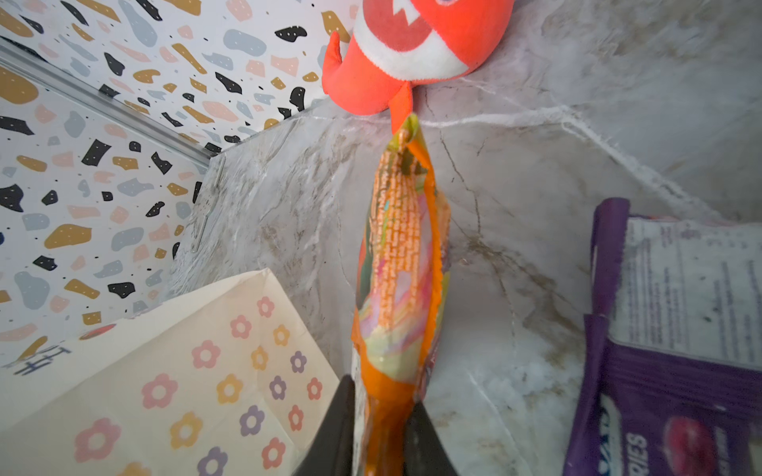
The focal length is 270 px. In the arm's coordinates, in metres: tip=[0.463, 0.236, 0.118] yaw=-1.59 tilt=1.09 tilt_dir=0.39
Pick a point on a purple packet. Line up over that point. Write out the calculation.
Purple packet: pixel (668, 415)
Where the gripper would land: (468, 386)
Error right in the image ≈ 0.081 m
Error up in the image ≈ -0.009 m
Image right, in the arm's axes = (cos(yaw), sin(yaw)) = (cos(-1.59), sin(-1.59)) = (-0.019, -1.000)
Image up, in the arm's axes = (-sin(yaw), cos(yaw)) = (1.000, -0.019)
Move = error right × image right + error up × image up = 0.081 × (-0.019, -1.000) + (-0.009) × (1.000, -0.019) = (-0.011, -0.081) m
New position = tip + move = (0.463, 0.236) + (-0.011, -0.081) = (0.452, 0.155) m
Distance to move = √((-0.011)² + (-0.081)²) = 0.082 m
Lined up before the move (within 0.02 m)? 0.082 ≥ 0.02, so no
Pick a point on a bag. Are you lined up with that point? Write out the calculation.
Bag: pixel (197, 387)
Where the gripper would land: (468, 386)
Error right in the image ≈ -0.108 m
Error up in the image ≈ 0.001 m
Image right, in the arm's axes = (cos(yaw), sin(yaw)) = (cos(-1.59), sin(-1.59)) = (-0.019, -1.000)
Image up, in the arm's axes = (-sin(yaw), cos(yaw)) = (1.000, -0.019)
Move = error right × image right + error up × image up = -0.108 × (-0.019, -1.000) + 0.001 × (1.000, -0.019) = (0.003, 0.108) m
New position = tip + move = (0.463, 0.236) + (0.003, 0.108) = (0.466, 0.344) m
Distance to move = √(0.003² + 0.108²) = 0.108 m
Lined up (within 0.02 m)? 0.108 ≥ 0.02, so no
